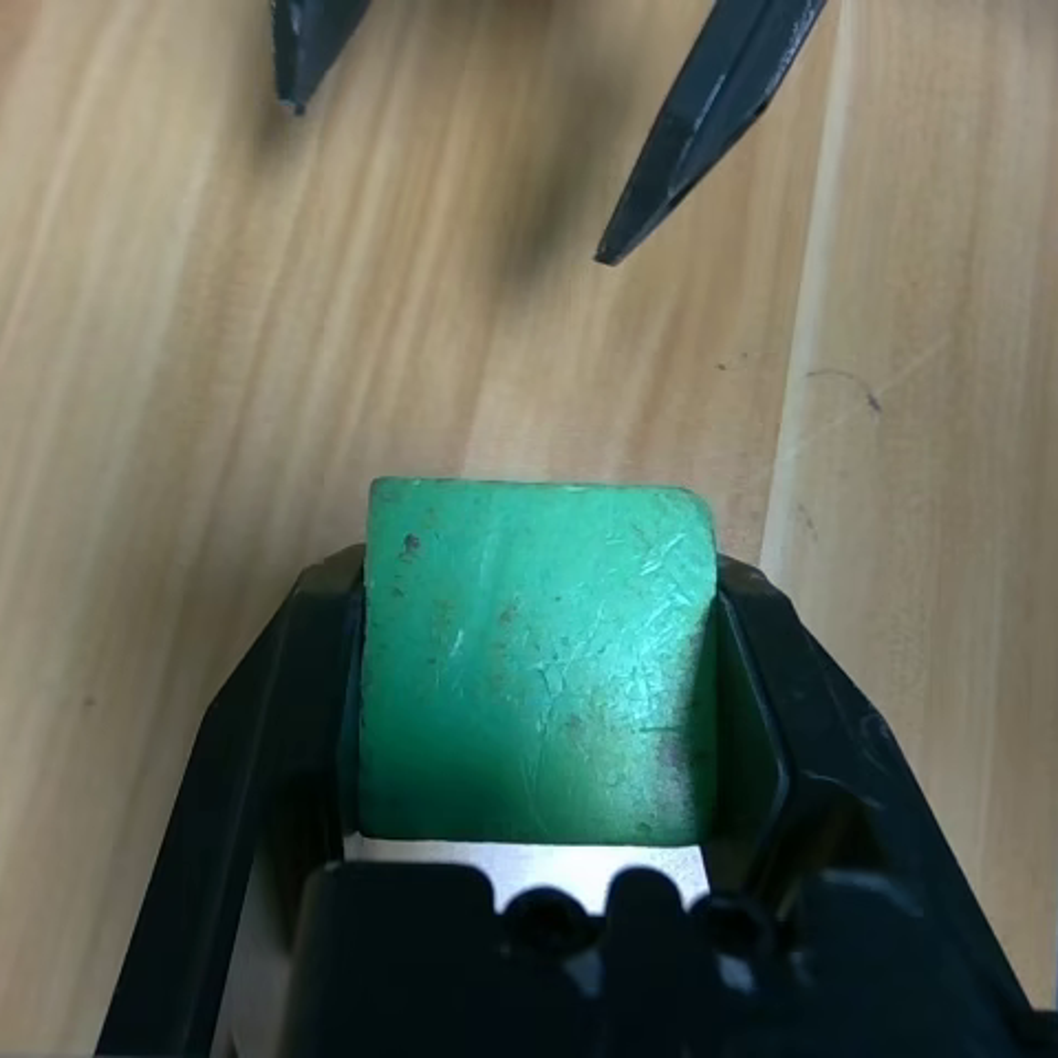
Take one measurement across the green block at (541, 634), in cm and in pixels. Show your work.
Physical size ≈ 3.9 cm
Endpoints: (534, 843), (547, 486)
Size in pixels = √((547 − 534)² + (843 − 486)²) = 357 px
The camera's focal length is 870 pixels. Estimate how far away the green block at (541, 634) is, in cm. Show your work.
Depth = focal length × physical size ÷ size in pixels = 870 × 3.9 ÷ 357 = 9.5 cm
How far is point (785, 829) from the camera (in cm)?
7.9
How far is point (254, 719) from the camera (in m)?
0.083
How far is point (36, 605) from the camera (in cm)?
20.4
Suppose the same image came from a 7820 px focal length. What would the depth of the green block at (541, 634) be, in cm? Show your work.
Depth = focal length × physical size ÷ size in pixels = 7820 × 3.9 ÷ 357 = 85.4 cm
